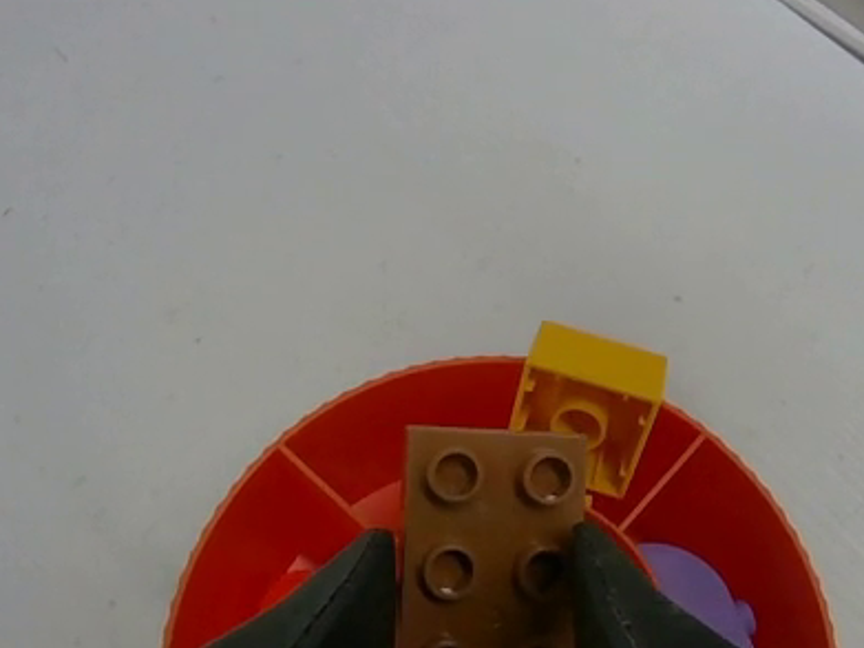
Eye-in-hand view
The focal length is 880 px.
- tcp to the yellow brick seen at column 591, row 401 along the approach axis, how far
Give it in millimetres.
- 53 mm
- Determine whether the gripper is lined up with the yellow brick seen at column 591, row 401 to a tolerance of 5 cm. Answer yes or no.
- yes
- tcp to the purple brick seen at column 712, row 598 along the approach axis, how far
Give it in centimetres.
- 1.9 cm
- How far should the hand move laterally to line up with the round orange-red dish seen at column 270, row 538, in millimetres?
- 55 mm to the left
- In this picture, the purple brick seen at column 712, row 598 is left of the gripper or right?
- right
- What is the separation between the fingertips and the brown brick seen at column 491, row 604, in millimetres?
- 13 mm
